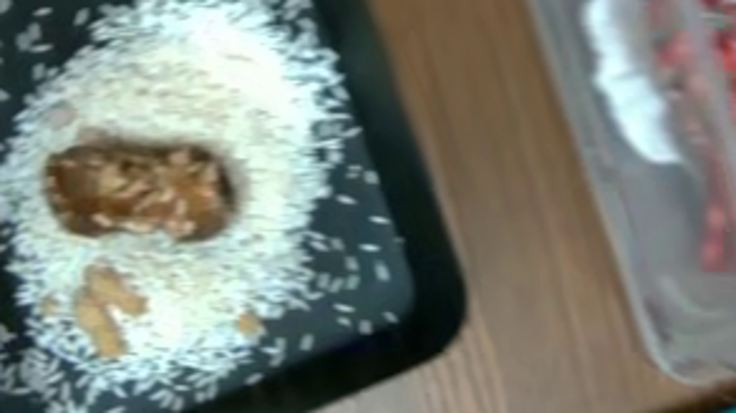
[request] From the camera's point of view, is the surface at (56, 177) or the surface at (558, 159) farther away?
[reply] The more distant is the surface at (558, 159).
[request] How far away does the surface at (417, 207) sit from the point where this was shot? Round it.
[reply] Close to 13 inches.
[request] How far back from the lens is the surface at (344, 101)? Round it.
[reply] It's 14 inches away.
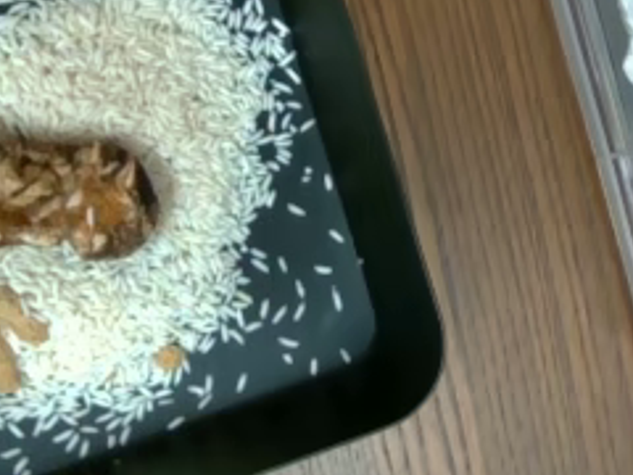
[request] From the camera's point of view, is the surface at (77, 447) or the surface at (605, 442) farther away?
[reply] The more distant is the surface at (605, 442).
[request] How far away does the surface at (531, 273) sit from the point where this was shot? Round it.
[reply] Close to 12 inches.
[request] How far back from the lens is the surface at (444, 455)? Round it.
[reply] It's 12 inches away.
